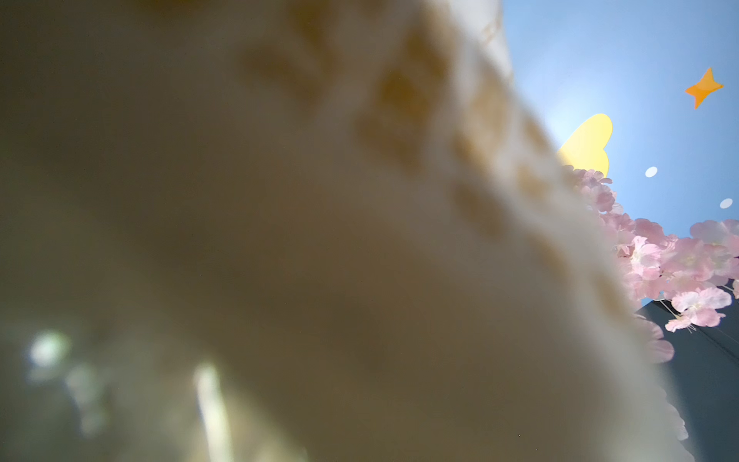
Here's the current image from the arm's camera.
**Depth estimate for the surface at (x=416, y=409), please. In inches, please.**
2.7 in

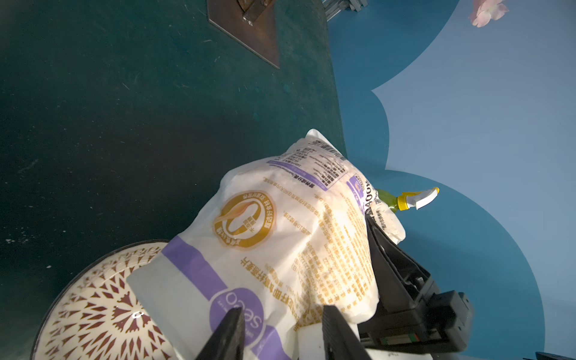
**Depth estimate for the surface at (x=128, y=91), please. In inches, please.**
7.7 in

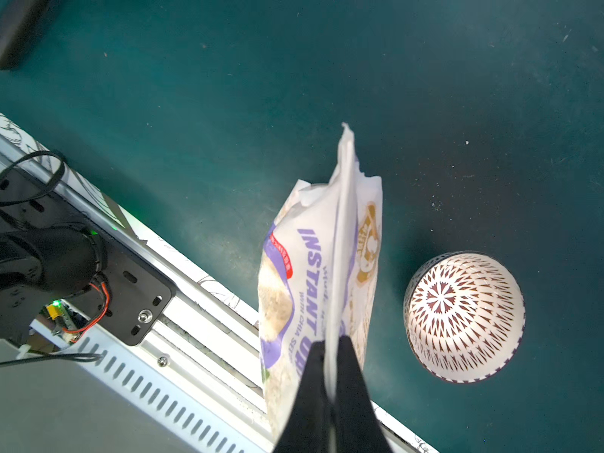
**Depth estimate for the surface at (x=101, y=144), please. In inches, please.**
10.8 in

